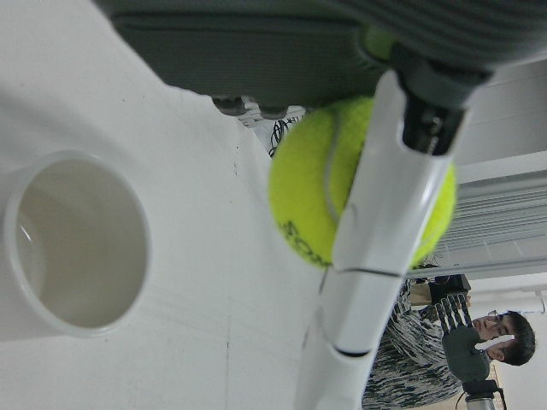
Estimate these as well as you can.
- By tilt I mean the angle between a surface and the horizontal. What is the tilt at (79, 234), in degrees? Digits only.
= 86
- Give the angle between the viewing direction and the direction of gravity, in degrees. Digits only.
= 73
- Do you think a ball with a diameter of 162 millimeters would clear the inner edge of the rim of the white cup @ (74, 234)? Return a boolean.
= false
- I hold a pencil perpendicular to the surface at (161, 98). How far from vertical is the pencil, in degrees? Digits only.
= 0
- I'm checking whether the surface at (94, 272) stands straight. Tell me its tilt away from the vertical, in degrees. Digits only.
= 4
